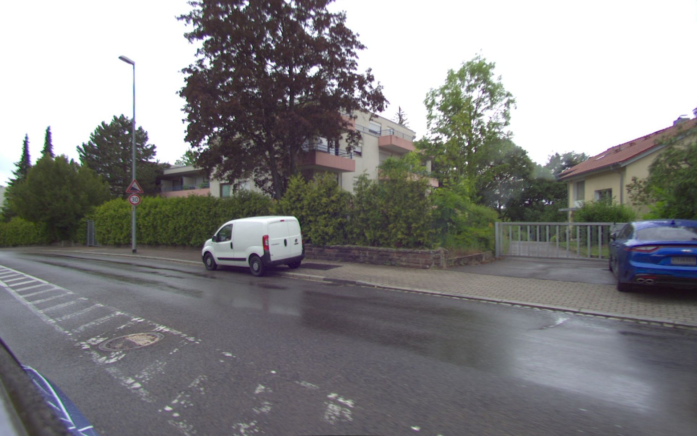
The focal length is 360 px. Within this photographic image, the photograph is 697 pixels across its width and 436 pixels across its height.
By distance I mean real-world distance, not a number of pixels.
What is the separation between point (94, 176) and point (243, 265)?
32.9 m

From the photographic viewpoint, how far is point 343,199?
13391 mm

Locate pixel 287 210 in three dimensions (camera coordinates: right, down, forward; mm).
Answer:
(-2150, -253, 14073)

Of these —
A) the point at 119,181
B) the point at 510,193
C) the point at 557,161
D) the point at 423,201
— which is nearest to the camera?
the point at 423,201

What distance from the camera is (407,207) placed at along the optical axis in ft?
37.9

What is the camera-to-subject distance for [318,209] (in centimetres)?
1354

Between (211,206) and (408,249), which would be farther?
(211,206)

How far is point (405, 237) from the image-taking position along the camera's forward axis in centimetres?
1144

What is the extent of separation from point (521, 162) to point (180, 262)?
5218 centimetres

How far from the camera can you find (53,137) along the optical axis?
45.2 metres

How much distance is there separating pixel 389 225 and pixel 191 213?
11.7m

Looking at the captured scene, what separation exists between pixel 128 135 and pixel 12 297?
39991 mm

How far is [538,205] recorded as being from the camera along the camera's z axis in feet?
188

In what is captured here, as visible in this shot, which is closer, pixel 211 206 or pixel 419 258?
pixel 419 258

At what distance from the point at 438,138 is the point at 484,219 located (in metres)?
6.14

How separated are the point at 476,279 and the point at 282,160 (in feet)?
51.0

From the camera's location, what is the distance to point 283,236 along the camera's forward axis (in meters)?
10.9

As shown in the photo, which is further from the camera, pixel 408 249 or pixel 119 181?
pixel 119 181

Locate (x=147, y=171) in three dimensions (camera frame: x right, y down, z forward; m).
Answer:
(-20.16, -4.51, 37.35)

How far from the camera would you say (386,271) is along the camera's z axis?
10.6m

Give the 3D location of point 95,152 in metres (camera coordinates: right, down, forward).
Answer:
(-25.73, -6.54, 37.60)

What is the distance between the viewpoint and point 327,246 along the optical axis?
13.2 metres

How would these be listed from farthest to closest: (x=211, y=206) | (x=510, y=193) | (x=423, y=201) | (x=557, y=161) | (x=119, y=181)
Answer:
1. (x=557, y=161)
2. (x=510, y=193)
3. (x=119, y=181)
4. (x=211, y=206)
5. (x=423, y=201)
